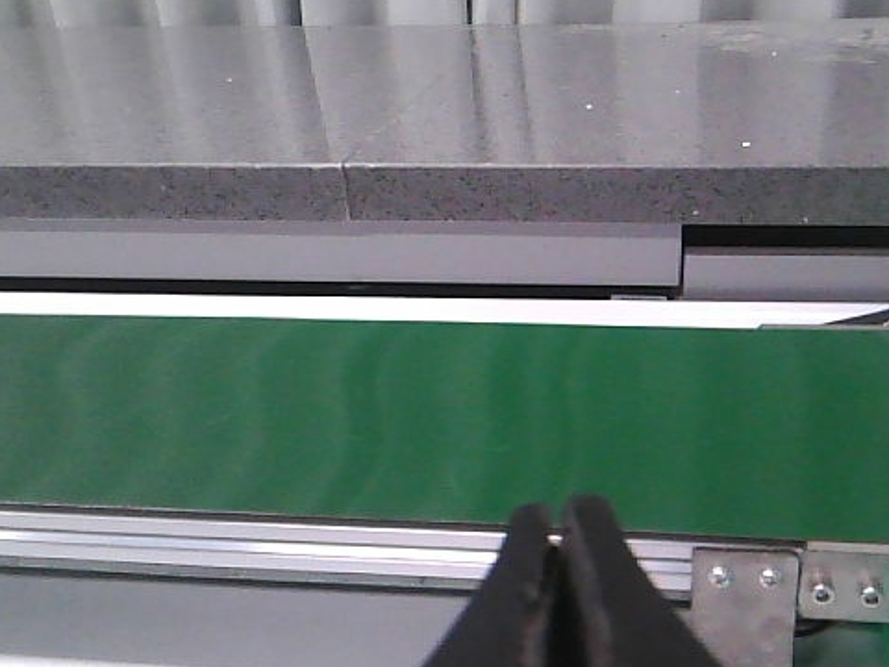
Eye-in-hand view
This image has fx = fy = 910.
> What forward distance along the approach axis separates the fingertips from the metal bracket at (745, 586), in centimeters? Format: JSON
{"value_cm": 14.9}
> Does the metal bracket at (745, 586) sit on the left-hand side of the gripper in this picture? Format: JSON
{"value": false}
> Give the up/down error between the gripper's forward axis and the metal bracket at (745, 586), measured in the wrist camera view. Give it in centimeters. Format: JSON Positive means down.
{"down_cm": 11.2}
